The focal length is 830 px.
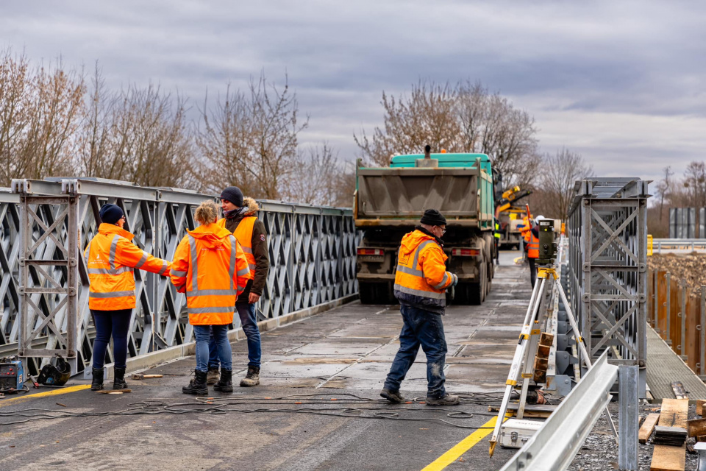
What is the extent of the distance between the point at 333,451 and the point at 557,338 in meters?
4.77

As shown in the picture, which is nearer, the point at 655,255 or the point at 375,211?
the point at 375,211

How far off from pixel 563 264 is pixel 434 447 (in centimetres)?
1409

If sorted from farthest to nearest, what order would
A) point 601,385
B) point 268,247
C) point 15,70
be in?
point 15,70 > point 268,247 > point 601,385

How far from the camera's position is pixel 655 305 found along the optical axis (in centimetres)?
1550

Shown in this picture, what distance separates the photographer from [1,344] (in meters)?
11.0

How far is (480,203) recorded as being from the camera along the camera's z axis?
17031 mm

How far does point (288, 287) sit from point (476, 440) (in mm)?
9646

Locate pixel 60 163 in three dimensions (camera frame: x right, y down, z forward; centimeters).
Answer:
(-890, -220, 2530)

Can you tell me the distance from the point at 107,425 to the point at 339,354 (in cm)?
471

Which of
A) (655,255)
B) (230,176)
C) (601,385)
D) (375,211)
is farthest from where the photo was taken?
(655,255)

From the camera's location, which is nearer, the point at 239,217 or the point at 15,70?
the point at 239,217

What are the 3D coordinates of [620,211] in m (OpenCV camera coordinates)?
(3.49, -0.31, 10.84)

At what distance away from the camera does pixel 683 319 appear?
1196 cm

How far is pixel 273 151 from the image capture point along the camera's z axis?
1212 inches

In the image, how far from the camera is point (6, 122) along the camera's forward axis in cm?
2191

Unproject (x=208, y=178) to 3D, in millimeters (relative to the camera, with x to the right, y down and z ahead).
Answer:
(-5492, -2166, 31594)

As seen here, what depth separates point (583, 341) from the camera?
26.2ft

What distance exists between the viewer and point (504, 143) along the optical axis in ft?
210

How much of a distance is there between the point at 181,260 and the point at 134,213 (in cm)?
209

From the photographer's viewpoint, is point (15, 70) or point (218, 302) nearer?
point (218, 302)

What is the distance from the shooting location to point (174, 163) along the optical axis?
3181 centimetres

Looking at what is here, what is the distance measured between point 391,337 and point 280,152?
1892 cm
